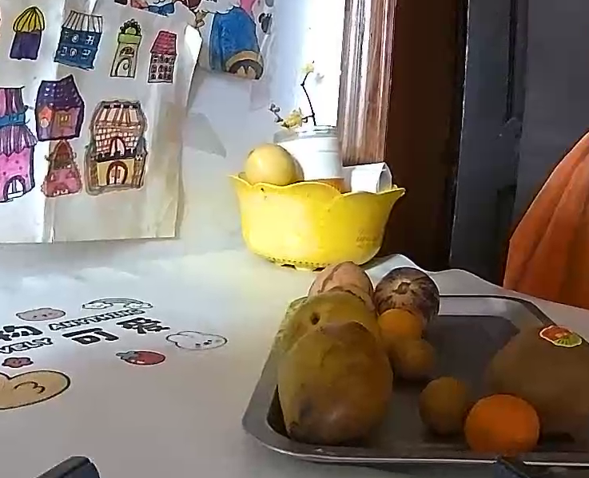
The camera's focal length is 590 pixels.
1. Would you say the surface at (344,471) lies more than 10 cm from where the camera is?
Yes.
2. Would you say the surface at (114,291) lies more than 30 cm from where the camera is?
Yes.
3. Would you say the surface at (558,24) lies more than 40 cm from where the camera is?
Yes.
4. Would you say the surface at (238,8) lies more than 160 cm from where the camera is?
No.
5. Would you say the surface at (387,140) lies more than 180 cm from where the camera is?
No.
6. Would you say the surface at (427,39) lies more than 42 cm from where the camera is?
Yes.
